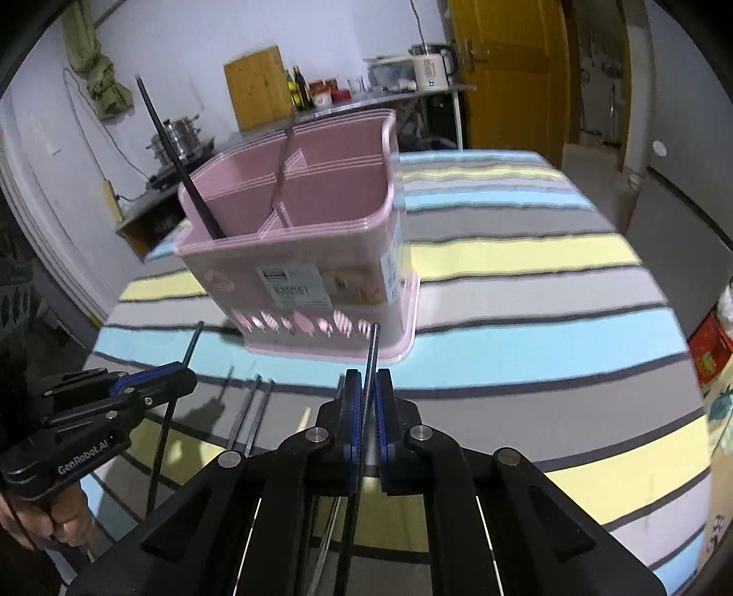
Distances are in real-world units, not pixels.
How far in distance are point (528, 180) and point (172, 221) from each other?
149.5 centimetres

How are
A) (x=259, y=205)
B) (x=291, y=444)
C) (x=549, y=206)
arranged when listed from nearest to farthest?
(x=291, y=444) → (x=259, y=205) → (x=549, y=206)

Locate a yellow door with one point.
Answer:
(504, 69)

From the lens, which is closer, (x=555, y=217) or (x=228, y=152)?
(x=228, y=152)

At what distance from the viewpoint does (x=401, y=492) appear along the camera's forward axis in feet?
0.206

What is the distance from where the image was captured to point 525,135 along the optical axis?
1.264m

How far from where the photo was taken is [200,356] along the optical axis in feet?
0.761

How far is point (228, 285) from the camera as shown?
0.543ft

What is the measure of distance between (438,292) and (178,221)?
1.440 metres

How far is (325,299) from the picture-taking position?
156mm

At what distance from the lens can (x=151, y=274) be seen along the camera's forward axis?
369 millimetres

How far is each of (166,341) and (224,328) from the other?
89 millimetres

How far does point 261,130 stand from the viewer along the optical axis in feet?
3.334

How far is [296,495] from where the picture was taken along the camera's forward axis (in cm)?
5.3

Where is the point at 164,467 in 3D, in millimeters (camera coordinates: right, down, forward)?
(-168, 134, 163)

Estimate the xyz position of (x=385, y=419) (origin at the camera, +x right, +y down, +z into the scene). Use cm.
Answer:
(0.7, 3.4, 8.2)

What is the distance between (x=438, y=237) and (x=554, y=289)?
0.122 metres

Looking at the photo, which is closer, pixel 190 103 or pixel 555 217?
pixel 555 217
